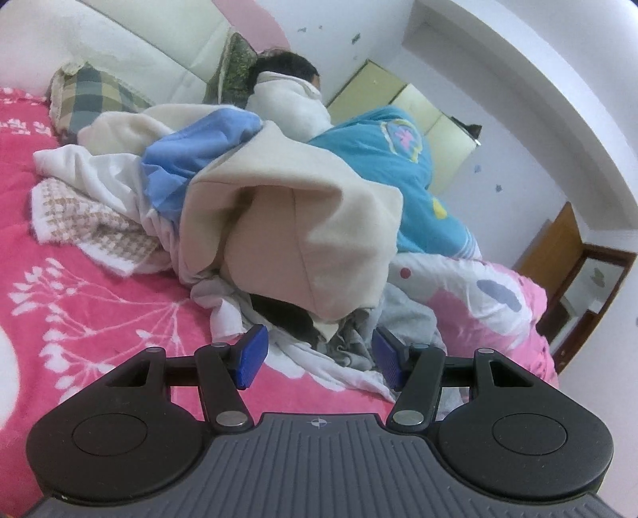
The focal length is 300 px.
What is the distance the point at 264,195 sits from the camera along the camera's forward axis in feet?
0.929

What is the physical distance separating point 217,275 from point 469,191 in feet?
8.400

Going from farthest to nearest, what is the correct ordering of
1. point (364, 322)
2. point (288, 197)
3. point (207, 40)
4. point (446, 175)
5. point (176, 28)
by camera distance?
1. point (446, 175)
2. point (207, 40)
3. point (176, 28)
4. point (364, 322)
5. point (288, 197)

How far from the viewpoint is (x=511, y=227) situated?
233.8 centimetres

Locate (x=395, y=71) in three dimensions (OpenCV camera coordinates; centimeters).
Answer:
(67.6, -171.5, 224.6)

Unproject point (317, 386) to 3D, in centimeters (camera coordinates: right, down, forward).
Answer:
(-0.4, 16.1, 36.6)

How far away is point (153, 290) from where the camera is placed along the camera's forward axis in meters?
0.285

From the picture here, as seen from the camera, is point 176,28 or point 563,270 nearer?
point 176,28

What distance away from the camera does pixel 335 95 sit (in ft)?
6.623

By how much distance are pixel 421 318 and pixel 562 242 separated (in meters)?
2.513

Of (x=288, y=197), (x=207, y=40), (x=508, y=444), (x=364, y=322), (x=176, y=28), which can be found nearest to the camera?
(x=508, y=444)

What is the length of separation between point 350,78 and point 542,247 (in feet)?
6.847

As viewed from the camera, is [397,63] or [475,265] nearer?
[475,265]

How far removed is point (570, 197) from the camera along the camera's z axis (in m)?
2.143

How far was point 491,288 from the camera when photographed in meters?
0.566

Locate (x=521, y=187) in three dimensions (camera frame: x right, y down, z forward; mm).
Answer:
(1864, -695, 2255)

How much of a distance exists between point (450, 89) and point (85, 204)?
2.841 meters

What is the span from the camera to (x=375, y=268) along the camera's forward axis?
1.109 ft

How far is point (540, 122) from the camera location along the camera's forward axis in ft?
6.639

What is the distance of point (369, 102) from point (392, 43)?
76.1 centimetres

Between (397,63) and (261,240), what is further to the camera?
(397,63)

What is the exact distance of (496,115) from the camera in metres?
2.145

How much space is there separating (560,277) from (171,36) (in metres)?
3.262
